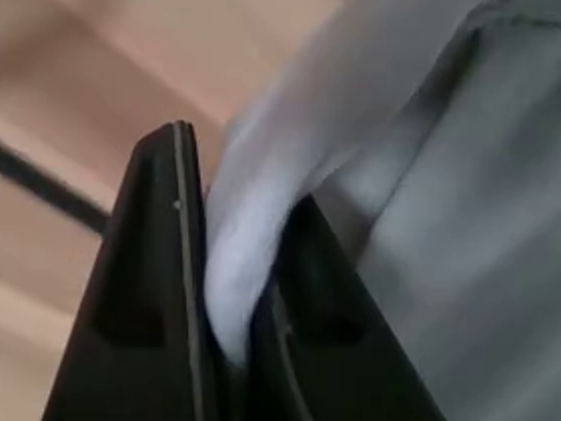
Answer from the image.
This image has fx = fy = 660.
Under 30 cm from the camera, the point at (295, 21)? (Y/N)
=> N.
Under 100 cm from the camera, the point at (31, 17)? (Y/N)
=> Y.
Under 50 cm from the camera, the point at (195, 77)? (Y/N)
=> N.
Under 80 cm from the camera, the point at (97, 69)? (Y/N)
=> Y.
